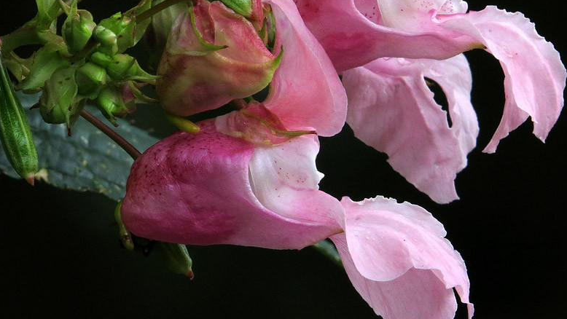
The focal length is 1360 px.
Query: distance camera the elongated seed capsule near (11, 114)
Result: 14.2 centimetres.
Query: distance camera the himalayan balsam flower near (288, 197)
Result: 14.4 centimetres.
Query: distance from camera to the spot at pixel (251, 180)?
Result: 14.4 centimetres.
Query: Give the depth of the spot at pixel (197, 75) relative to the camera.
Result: 14.0 centimetres.
